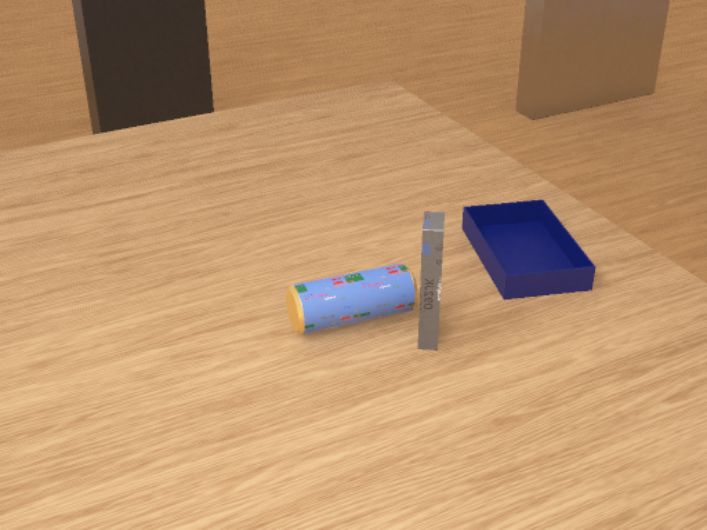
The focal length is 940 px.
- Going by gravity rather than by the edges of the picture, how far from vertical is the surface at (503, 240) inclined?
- 90 deg
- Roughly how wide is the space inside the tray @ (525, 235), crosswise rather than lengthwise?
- 4 inches
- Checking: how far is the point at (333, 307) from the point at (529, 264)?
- 11 inches
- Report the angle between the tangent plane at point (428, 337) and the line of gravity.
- 0 deg
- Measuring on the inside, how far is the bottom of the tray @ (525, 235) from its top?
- 1 inch
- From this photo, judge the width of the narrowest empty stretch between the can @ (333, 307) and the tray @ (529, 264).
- 4 inches
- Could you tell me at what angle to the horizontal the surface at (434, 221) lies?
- 0 deg
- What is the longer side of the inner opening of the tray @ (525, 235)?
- 6 inches
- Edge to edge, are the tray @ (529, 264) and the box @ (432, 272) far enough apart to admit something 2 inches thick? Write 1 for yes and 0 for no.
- 1
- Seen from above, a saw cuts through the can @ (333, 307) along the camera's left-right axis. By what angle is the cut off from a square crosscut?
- 70 deg
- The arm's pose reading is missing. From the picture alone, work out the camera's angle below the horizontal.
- 31 deg
